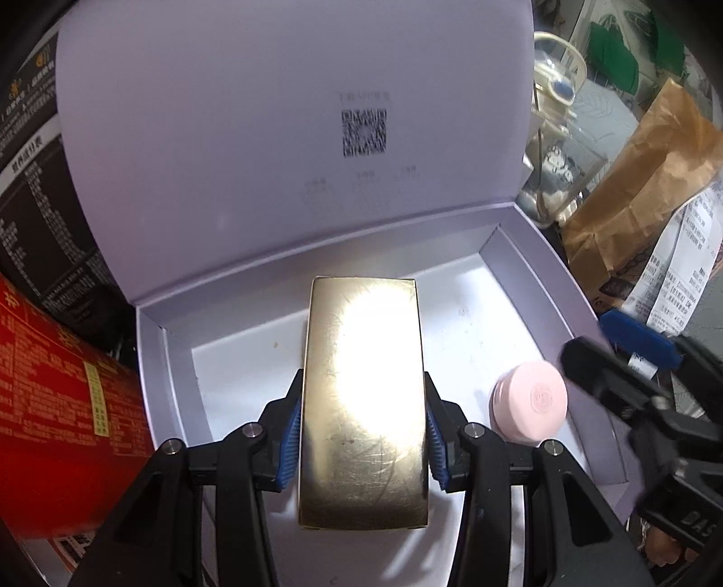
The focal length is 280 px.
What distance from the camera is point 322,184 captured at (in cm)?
9.8

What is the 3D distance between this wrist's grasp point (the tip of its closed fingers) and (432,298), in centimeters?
7.4

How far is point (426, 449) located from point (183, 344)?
0.421 ft

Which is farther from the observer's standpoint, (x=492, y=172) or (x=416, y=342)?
(x=492, y=172)

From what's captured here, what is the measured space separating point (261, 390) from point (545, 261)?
18.3 cm

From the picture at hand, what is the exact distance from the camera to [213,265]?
9.9 centimetres

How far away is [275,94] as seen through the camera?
0.068m

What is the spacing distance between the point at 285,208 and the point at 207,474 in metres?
0.095

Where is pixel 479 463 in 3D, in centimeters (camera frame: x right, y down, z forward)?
(3.2, 4.3, 6.2)

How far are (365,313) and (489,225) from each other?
0.377 feet

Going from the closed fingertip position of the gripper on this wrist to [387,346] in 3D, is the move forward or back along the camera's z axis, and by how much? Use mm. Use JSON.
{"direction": "back", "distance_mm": 29}

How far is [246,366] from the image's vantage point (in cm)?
13.9

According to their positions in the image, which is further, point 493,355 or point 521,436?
point 493,355

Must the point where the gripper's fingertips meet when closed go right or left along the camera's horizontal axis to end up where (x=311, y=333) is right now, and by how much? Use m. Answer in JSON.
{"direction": "left", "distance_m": 0.018}

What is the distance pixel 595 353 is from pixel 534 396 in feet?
0.212

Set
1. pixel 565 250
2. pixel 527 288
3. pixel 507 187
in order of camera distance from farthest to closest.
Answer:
1. pixel 565 250
2. pixel 527 288
3. pixel 507 187

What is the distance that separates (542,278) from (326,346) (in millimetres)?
143

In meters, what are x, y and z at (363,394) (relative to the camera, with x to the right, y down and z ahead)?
(0.001, 0.031, 0.093)

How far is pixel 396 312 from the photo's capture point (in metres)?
0.108

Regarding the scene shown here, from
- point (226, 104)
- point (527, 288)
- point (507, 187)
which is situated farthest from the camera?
point (527, 288)

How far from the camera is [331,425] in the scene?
87 mm

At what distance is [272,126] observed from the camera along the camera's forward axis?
75 mm

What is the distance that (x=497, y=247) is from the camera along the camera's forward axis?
17.7cm

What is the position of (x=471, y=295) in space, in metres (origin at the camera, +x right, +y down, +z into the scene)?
(0.075, -0.007, 0.178)

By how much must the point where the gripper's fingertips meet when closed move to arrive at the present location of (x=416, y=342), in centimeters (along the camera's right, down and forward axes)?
(2.1, -2.1, -2.8)

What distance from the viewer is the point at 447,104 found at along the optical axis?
0.092m

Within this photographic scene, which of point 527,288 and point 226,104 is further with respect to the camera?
point 527,288
